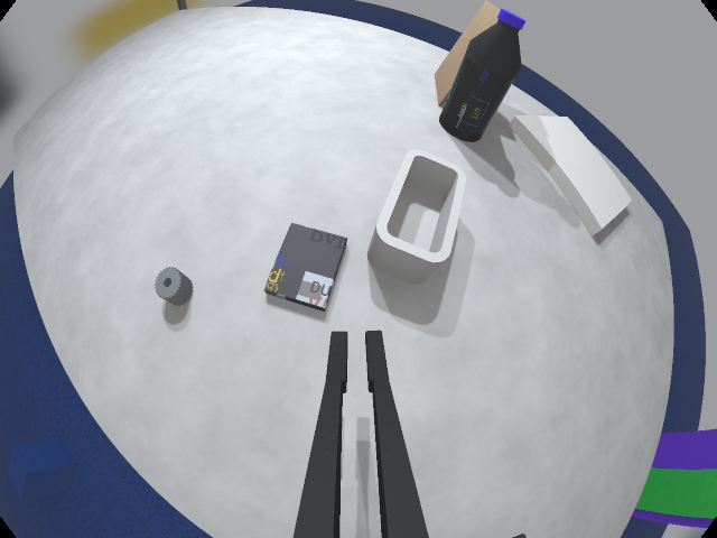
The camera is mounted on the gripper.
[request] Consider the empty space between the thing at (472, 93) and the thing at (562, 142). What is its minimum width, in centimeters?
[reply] 7.7 cm
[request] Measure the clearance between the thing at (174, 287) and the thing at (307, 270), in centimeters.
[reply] 7.0 cm
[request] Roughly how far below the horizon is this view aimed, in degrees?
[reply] 67 deg
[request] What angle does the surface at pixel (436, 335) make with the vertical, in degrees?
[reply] 90 deg
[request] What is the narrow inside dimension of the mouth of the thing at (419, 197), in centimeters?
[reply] 4.4 cm
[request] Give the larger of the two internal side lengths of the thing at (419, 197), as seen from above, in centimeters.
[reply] 9.4 cm
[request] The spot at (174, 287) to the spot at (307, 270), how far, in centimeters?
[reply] 11.4 cm
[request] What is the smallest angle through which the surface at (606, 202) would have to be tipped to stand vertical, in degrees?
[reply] 90 deg
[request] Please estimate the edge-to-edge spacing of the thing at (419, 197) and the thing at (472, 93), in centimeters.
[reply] 11.6 cm
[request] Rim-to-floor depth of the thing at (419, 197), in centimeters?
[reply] 4.1 cm
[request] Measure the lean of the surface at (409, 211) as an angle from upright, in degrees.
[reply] 90 deg
